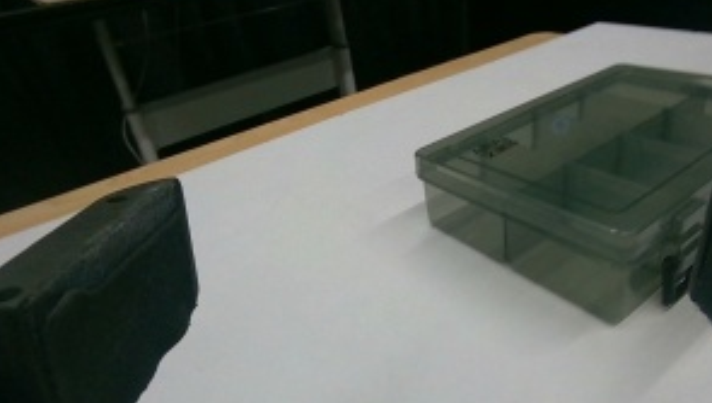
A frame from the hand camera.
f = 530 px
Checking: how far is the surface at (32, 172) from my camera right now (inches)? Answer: about 72.6 in
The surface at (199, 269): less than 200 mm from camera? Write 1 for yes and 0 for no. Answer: 0
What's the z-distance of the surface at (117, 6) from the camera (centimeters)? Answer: about 117.0 cm
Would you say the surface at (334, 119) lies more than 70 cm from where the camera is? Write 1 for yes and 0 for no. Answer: 0
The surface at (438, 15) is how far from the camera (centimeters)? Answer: about 256.0 cm
